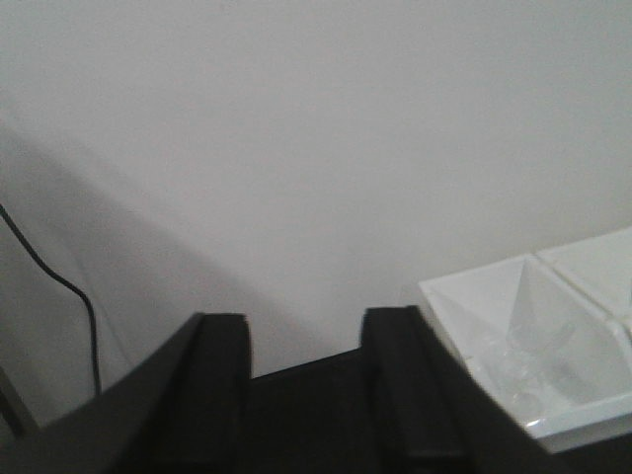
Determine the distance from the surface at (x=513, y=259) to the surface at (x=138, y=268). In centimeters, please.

Straight line: 52.1 cm.

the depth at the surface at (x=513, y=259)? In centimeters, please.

Somewhere near 65.2 cm.

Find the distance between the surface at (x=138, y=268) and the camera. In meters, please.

It's 0.702 m away.

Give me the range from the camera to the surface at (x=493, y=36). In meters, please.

The camera is 0.619 m from the surface at (x=493, y=36).

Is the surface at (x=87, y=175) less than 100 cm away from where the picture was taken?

yes

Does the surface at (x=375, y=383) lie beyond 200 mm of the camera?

no

